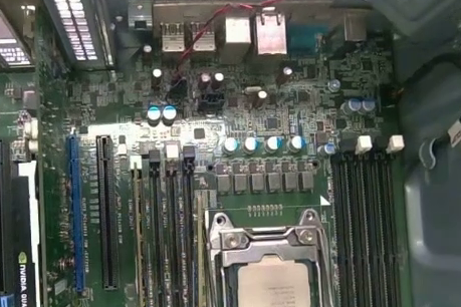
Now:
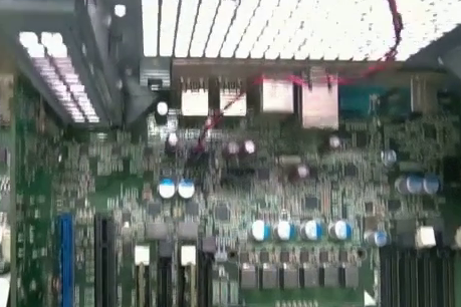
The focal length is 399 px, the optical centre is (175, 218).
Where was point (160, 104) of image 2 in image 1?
[145, 47]
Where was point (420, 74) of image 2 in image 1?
[350, 11]
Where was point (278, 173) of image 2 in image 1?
[244, 100]
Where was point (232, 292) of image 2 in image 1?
[211, 197]
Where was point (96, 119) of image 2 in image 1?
[95, 58]
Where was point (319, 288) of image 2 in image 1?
[283, 191]
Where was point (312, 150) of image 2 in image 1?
[271, 82]
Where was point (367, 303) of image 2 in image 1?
[323, 204]
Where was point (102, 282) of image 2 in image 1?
[105, 190]
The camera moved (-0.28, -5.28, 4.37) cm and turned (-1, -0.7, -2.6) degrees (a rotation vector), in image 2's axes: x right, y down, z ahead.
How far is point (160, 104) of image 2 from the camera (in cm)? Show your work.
Same point in image 1: (145, 47)
Lens distortion: small
Without the rotation = (145, 47) rotated by (1, 0.7, 2.6) degrees = (158, 38)
Shift in y = 38 - 104 = -66 px
Pixels from centre = 38 - 218 = -180 px
Depth = (focal length * move down - pixels from centre * move ahead) / shift = (399 * (-5.28) - (-180) * 4.37) / (-66) = (-2106.72 - (-786.6)) / (-66) = -1320.12 / (-66) = 20.0 cm
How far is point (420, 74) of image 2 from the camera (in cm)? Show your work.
Same point in image 1: (350, 11)
Lens distortion: small
Without the rotation = (350, 11) rotated by (1, 0.7, 2.6) degrees = (367, 9)
Shift in y = 9 - 74 = -65 px
Pixels from centre = 9 - 218 = -209 px
Depth = (focal length * move down - pixels from centre * move ahead) / shift = (399 * (-5.28) - (-209) * 4.37) / (-65) = (-2106.72 - (-913.33)) / (-65) = -1193.39 / (-65) = 18.4 cm
